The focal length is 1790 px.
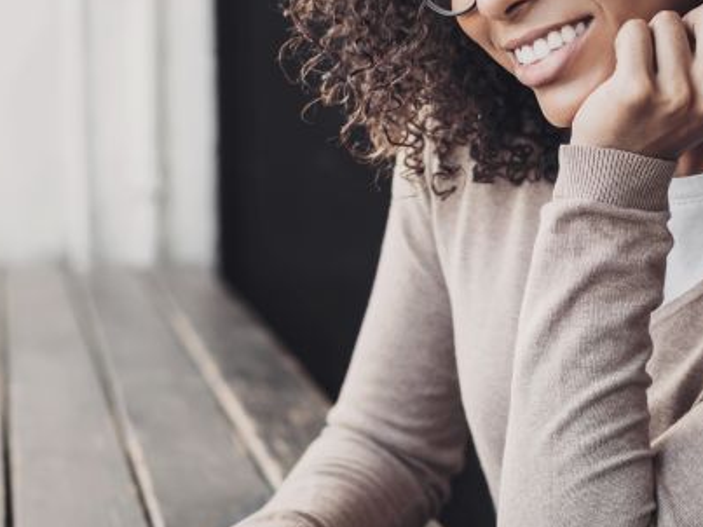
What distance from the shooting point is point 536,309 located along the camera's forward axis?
121cm

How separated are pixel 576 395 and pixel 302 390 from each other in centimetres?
106

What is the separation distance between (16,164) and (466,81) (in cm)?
182

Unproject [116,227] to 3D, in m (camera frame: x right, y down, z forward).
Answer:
(-0.43, -0.07, 3.32)

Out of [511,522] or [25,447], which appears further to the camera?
[25,447]

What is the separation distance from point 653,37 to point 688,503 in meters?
0.35

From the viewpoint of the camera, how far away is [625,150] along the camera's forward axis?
4.00 ft

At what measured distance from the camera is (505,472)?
1253mm

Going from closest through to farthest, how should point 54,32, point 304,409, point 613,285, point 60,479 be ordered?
1. point 613,285
2. point 60,479
3. point 304,409
4. point 54,32

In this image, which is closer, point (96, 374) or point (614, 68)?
point (614, 68)

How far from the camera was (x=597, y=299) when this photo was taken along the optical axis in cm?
119

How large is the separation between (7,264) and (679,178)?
208cm

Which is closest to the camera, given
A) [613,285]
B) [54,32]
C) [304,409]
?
[613,285]

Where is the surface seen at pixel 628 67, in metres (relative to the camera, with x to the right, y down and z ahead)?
(0.20, -0.14, 1.25)

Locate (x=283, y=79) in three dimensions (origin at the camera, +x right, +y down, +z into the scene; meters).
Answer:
(-0.12, -0.34, 3.26)

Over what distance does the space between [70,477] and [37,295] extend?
1.26 meters

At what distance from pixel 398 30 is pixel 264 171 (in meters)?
1.65

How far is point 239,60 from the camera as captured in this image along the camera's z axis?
331 centimetres

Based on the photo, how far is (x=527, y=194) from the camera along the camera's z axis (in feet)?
5.00

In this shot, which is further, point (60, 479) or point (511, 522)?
point (60, 479)

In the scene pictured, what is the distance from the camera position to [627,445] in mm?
1172

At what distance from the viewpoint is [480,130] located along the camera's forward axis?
5.09 ft

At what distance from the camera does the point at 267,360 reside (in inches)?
94.8
